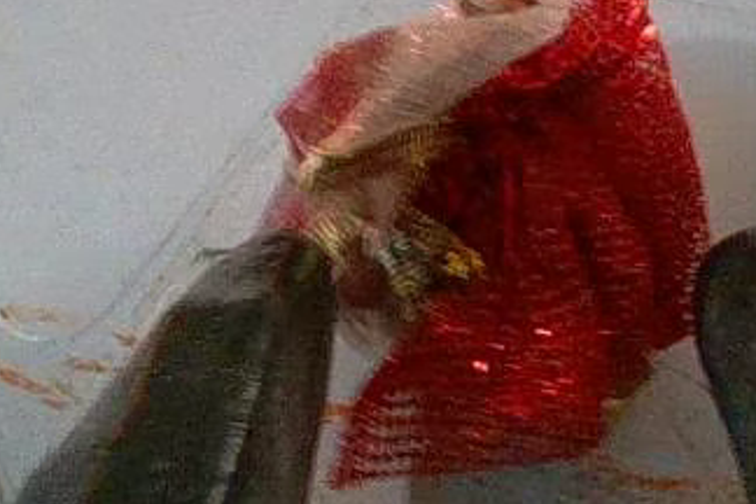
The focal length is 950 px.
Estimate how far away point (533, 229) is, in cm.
11.4
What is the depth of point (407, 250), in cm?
11.5
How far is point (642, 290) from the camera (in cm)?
11.7
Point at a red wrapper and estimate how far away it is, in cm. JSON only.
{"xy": [498, 183], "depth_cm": 11.5}
